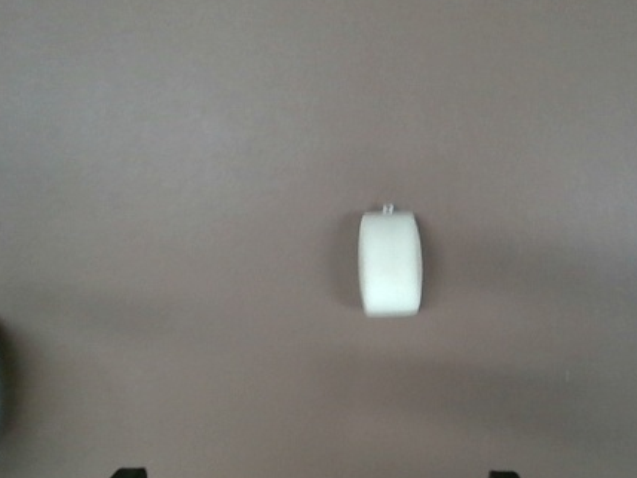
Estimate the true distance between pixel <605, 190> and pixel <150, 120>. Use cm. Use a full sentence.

The real-world distance between pixel <605, 190> and pixel <150, 120> is approximately 29.0 centimeters.

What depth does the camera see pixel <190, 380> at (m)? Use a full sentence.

The estimated depth of pixel <190, 380> from the camera is 0.386 meters.

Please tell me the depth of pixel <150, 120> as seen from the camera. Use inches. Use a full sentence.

The range from the camera to pixel <150, 120> is 14.7 inches.

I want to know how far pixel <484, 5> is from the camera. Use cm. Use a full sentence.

From where the picture was taken, pixel <484, 5> is about 35.4 centimeters away.

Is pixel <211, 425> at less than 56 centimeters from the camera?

yes

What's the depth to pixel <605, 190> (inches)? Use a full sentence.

Pixel <605, 190> has a depth from the camera of 14.1 inches.

